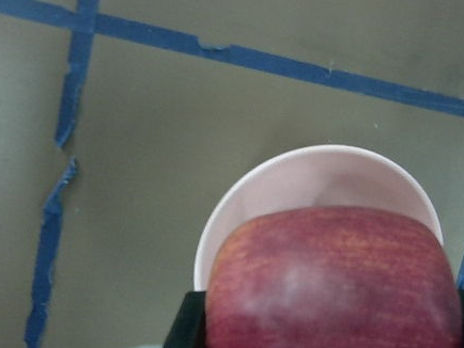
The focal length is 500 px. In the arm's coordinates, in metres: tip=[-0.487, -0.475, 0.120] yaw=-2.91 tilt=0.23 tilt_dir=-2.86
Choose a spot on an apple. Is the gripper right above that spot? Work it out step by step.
Apple: pixel (334, 309)
Where the gripper would land: (324, 316)
Offset right in the picture ≈ -0.006 m
Offset up in the picture ≈ 0.016 m
Picture right, in the arm's axes = (cos(yaw), sin(yaw)) = (cos(-2.91), sin(-2.91)) = (-0.973, -0.230)
Picture up, in the arm's axes = (-sin(yaw), cos(yaw)) = (0.230, -0.973)
Move = offset right × picture right + offset up × picture up = -0.006 × (-0.973, -0.230) + 0.016 × (0.230, -0.973) = (0.010, -0.014) m
Goal = tip + move = (-0.487, -0.475) + (0.010, -0.014) = (-0.477, -0.489) m
Length of the move = √(0.010² + (-0.014)²) = 0.017 m
Lined up (within 0.02 m)? 0.017 < 0.02, so yes
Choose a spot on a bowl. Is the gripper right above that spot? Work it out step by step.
Bowl: pixel (258, 199)
Where the gripper would land: (324, 316)
Offset right in the picture ≈ -0.008 m
Offset up in the picture ≈ 0.020 m
Picture right, in the arm's axes = (cos(yaw), sin(yaw)) = (cos(-2.91), sin(-2.91)) = (-0.973, -0.230)
Picture up, in the arm's axes = (-sin(yaw), cos(yaw)) = (0.230, -0.973)
Move = offset right × picture right + offset up × picture up = -0.008 × (-0.973, -0.230) + 0.020 × (0.230, -0.973) = (0.012, -0.018) m
Goal = tip + move = (-0.487, -0.475) + (0.012, -0.018) = (-0.475, -0.493) m
Length of the move = √(0.012² + (-0.018)²) = 0.022 m
Lined up (within 0.02 m)? 0.022 ≥ 0.02, so no
